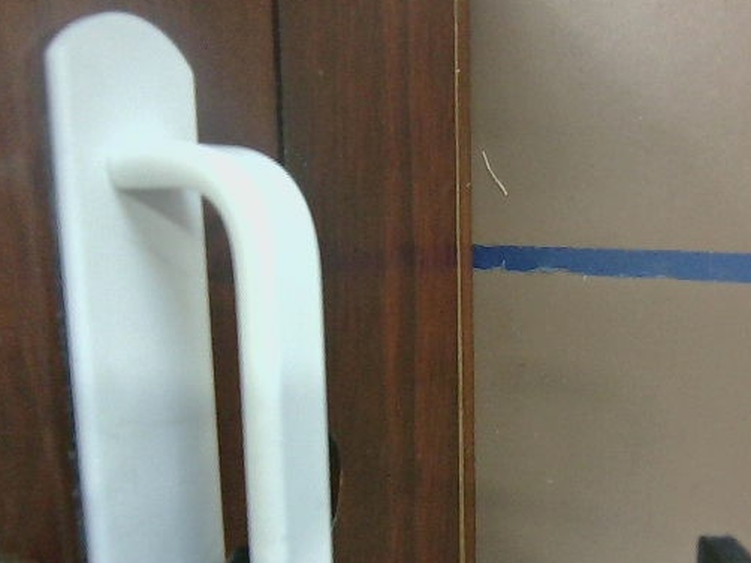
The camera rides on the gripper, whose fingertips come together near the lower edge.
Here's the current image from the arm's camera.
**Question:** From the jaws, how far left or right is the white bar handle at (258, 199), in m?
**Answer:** 0.035 metres to the left, approximately.

